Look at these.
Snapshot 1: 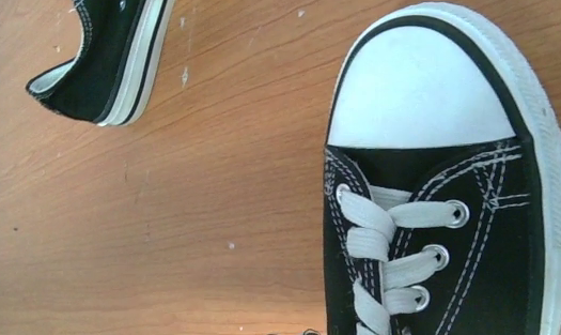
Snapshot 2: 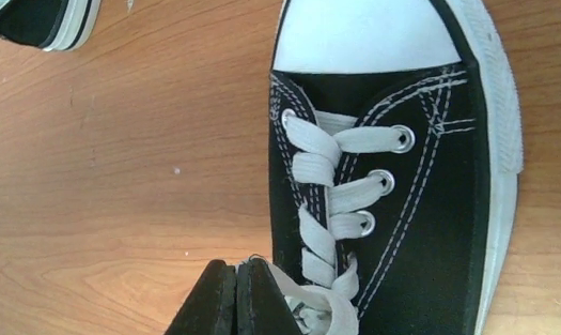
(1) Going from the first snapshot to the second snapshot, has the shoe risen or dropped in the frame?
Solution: Risen
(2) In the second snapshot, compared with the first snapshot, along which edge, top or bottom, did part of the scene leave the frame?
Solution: Top
